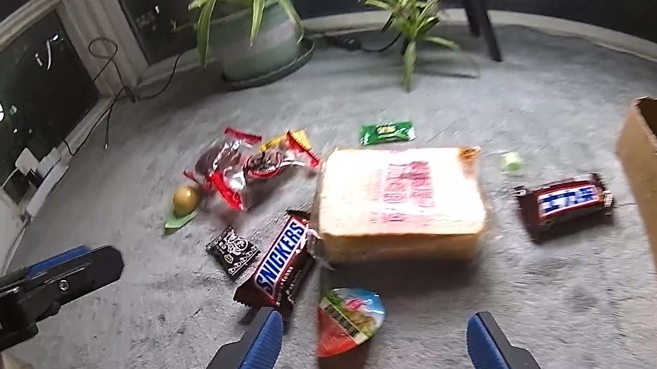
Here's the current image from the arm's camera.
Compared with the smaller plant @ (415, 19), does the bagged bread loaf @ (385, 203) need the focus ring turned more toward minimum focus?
yes
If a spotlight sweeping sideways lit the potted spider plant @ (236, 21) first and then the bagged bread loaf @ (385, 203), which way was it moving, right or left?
right
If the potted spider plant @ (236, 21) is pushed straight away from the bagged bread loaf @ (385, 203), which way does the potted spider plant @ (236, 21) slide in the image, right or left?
left
